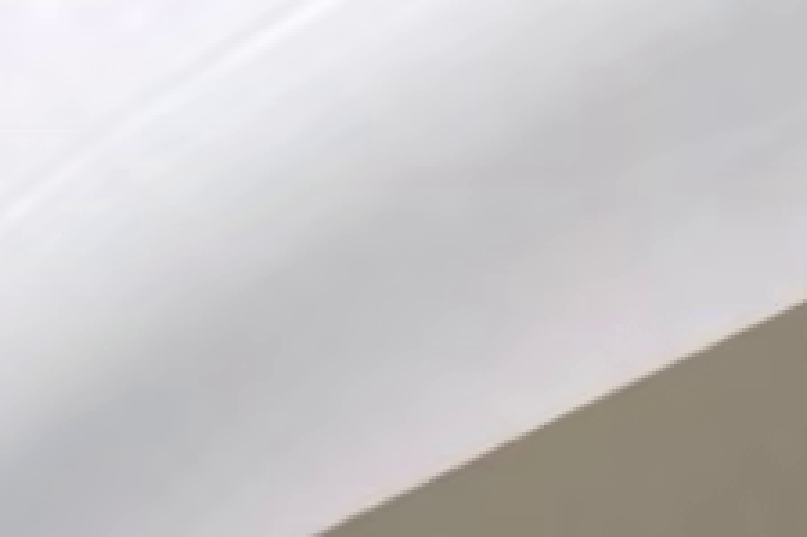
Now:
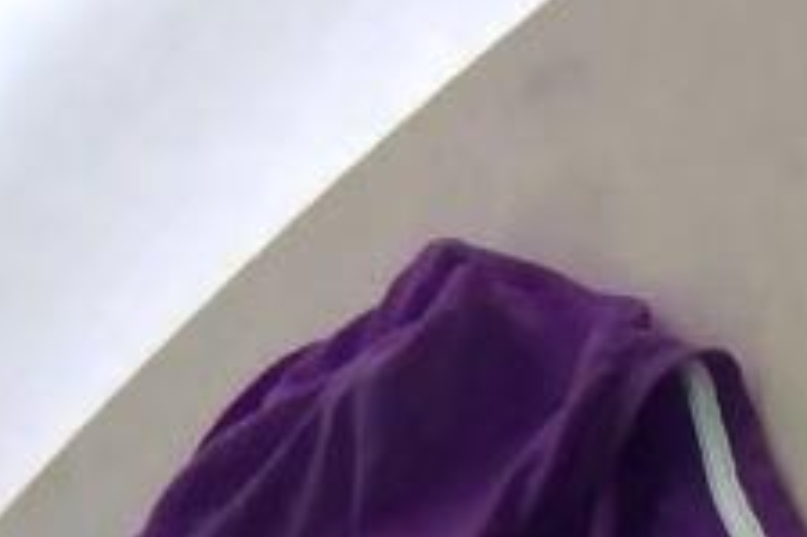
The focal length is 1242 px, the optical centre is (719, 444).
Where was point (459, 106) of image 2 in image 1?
[766, 344]
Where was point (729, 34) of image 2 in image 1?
out of view
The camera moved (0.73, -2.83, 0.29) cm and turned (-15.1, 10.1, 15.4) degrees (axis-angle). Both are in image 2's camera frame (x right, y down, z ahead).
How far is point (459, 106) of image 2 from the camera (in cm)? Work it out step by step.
Match in image 1: (766, 344)
Lens distortion: too large to triangulate
Depth ≈ 48.0 cm
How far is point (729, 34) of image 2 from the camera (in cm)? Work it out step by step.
Match in image 1: out of view, so can't triangulate
Depth ≈ 43.0 cm
